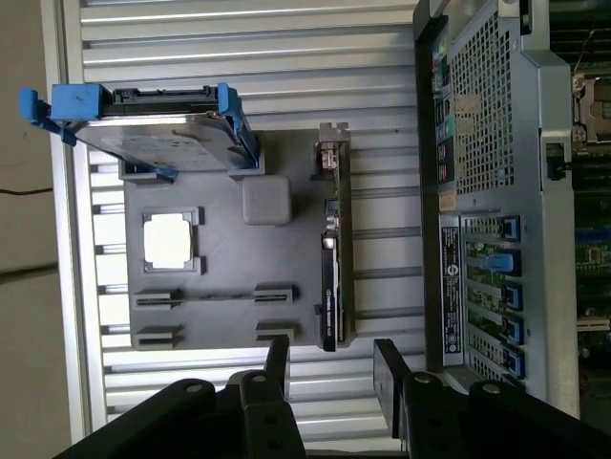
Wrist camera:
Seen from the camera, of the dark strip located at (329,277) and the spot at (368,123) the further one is the spot at (368,123).
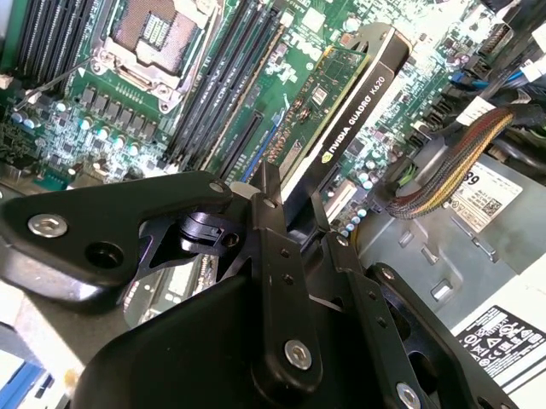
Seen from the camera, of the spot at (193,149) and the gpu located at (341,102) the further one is the spot at (193,149).
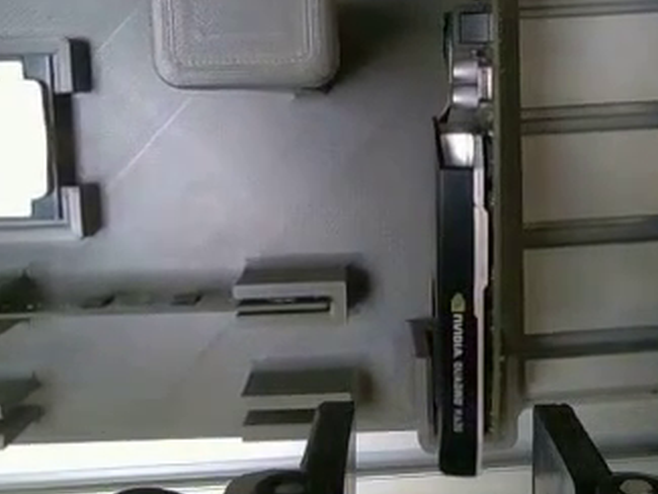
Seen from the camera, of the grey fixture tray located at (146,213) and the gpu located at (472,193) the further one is the grey fixture tray.
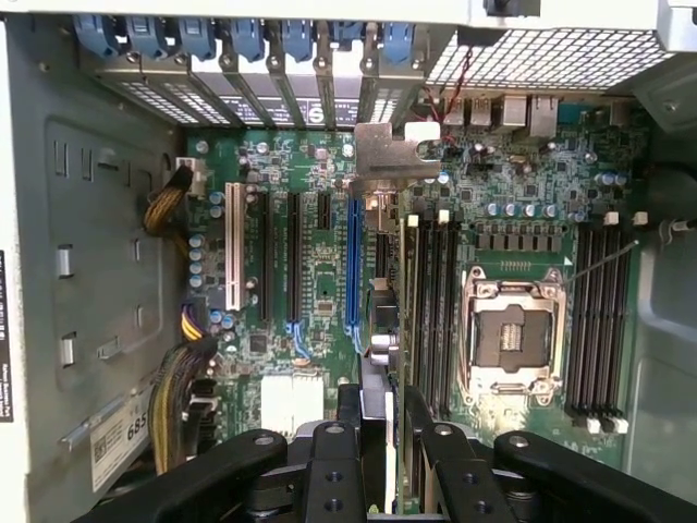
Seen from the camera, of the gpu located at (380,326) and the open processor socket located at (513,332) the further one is the open processor socket.
